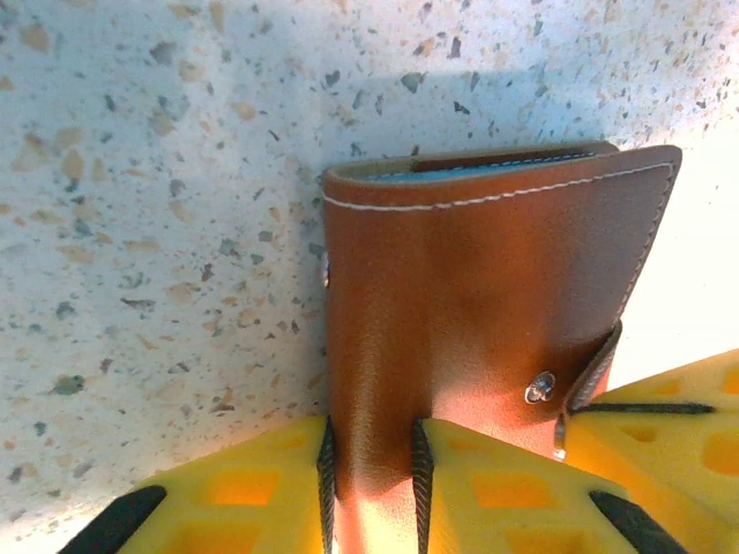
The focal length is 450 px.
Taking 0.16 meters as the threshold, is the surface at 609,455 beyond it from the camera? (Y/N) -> N
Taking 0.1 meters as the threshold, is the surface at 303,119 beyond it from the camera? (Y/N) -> N
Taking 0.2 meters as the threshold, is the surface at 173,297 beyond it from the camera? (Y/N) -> N
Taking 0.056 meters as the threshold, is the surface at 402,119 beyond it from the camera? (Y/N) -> Y
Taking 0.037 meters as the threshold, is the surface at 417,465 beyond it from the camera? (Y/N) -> Y
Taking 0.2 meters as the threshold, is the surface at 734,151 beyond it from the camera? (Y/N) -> N
